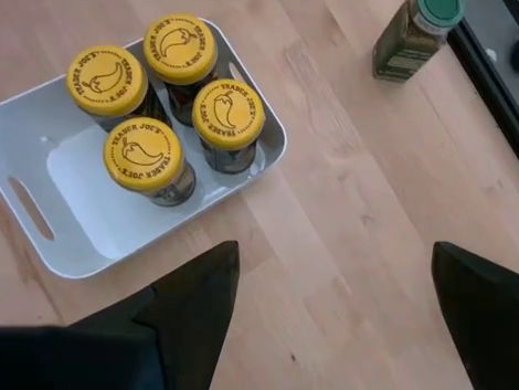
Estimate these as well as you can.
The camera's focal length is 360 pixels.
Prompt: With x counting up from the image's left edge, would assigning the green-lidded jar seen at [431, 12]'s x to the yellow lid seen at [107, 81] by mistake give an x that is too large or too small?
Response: too large

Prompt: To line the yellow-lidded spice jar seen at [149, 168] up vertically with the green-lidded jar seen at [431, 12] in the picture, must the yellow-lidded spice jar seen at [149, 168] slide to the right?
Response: yes

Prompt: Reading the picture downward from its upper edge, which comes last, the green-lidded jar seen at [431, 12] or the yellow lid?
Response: the yellow lid

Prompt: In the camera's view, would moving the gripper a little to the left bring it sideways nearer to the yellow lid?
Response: yes

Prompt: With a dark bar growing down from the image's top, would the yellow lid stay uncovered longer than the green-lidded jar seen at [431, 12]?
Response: yes

